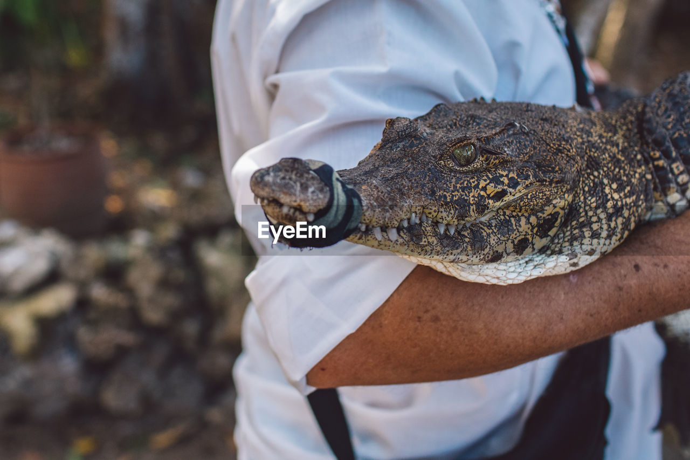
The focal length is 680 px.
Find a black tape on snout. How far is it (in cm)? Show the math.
Pixel: (333, 212)
Endpoints: (320, 246), (344, 182)
Apparent span = sqrt((344 - 320)^2 + (246 - 182)^2) = 68 px
Real span: about 6.0 cm
Depth = focal length * real span / apparent span = 680 * 6.0 / 68 = 60.0 cm
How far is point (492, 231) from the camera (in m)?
0.720
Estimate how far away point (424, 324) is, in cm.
80.2
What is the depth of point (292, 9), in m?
0.825
